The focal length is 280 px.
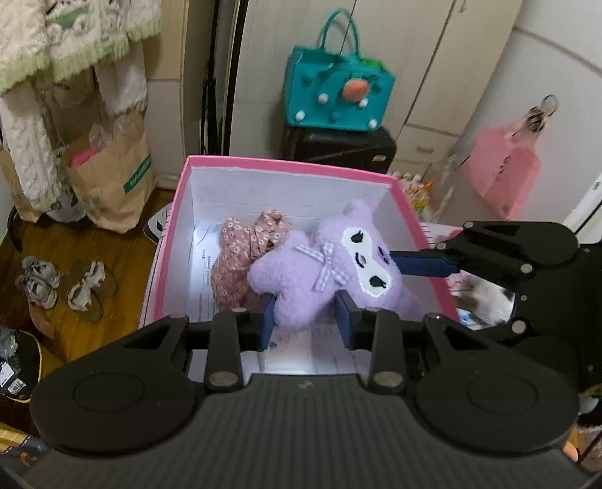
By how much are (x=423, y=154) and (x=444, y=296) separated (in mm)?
1171

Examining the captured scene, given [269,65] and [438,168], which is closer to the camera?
[269,65]

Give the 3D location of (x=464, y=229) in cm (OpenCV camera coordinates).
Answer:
(11.3, -0.2, 17.6)

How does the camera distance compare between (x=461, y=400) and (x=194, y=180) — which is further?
(x=194, y=180)

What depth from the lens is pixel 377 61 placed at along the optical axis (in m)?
0.758

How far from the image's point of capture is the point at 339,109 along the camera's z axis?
74.9 cm

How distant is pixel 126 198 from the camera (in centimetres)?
78.2

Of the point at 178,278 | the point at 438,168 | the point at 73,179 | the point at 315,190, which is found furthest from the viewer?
the point at 438,168

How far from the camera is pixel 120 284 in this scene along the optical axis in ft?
2.845

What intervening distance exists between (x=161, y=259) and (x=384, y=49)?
0.962 meters

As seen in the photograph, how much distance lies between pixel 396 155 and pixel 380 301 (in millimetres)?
1149

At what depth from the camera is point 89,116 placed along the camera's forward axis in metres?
0.753

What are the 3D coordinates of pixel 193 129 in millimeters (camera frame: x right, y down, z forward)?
(-470, -440, 1076)

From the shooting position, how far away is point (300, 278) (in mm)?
154

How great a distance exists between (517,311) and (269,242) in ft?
0.708

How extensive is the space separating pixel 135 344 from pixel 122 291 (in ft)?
3.297

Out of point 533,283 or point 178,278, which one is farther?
point 178,278

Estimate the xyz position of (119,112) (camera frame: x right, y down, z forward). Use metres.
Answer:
(-0.630, -0.411, 0.742)

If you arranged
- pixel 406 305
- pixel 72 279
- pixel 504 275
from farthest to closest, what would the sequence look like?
1. pixel 72 279
2. pixel 406 305
3. pixel 504 275

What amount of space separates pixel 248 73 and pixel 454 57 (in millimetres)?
773

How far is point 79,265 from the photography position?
32.39 inches

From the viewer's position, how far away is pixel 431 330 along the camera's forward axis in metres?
0.082

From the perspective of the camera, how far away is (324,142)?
0.790 m
